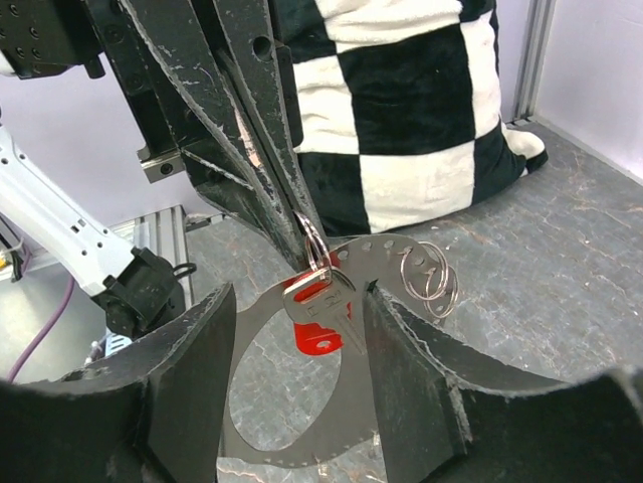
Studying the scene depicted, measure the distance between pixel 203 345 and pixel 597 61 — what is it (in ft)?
2.793

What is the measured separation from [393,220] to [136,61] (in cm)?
52.8

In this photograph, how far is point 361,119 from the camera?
1.899 feet

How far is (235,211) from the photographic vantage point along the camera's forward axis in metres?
0.186

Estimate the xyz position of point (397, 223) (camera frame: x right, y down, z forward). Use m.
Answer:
(0.114, -0.027, 0.664)

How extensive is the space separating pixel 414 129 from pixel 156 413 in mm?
558

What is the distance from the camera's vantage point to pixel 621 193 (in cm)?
67.5

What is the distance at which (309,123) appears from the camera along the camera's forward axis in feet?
2.025

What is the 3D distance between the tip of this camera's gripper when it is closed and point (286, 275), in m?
0.501

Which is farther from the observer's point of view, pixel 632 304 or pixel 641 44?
pixel 641 44

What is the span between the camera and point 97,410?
0.156 ft

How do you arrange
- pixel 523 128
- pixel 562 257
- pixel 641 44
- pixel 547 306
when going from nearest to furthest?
1. pixel 547 306
2. pixel 562 257
3. pixel 641 44
4. pixel 523 128

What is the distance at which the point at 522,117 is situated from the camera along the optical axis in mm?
904

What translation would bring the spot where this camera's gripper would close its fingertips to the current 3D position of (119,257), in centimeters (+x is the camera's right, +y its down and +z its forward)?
(-21.8, 0.0, 32.5)

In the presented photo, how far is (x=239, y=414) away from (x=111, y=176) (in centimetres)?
48.4

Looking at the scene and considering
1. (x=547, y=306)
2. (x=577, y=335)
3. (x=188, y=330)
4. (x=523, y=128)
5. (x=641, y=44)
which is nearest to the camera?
(x=188, y=330)

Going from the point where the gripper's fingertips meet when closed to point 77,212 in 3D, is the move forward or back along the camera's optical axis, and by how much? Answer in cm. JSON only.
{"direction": "forward", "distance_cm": 30.6}

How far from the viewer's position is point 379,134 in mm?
583

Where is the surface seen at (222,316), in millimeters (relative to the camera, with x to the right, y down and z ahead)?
(-27, 21, 119)

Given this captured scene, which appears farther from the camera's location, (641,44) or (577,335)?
(641,44)

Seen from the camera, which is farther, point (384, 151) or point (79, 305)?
point (79, 305)

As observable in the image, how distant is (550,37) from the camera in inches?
31.69

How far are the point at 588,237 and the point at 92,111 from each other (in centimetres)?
76.3

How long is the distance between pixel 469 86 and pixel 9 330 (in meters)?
0.749

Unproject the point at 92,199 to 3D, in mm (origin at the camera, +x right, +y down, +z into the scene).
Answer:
(-409, -75, 757)

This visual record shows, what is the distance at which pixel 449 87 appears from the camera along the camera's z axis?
1.817ft

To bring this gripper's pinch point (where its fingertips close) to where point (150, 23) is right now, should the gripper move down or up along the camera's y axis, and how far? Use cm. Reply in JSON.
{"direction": "up", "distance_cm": 8.9}
